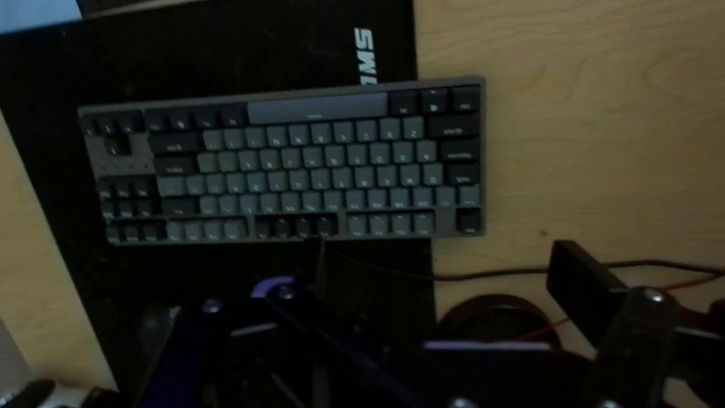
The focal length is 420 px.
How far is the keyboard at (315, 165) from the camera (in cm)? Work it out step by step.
Physical size ~ 35.2 cm
Edge pixels: (94, 178), (482, 156)
Size in the image = sqrt((482 - 94)**2 + (178 - 156)**2) = 389 px
Distance = focal length * physical size / size in the image = 420 * 35.2 / 389 = 38.0 cm
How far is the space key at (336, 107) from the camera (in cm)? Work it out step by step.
Physical size ~ 11.8 cm
Edge pixels: (248, 114), (386, 104)
Size in the image = sqrt((386 - 248)**2 + (114 - 104)**2) = 138 px
Distance = focal length * physical size / size in the image = 420 * 11.8 / 138 = 35.9 cm
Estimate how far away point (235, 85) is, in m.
0.370
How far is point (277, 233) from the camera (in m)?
0.373
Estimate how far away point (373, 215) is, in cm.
35.7
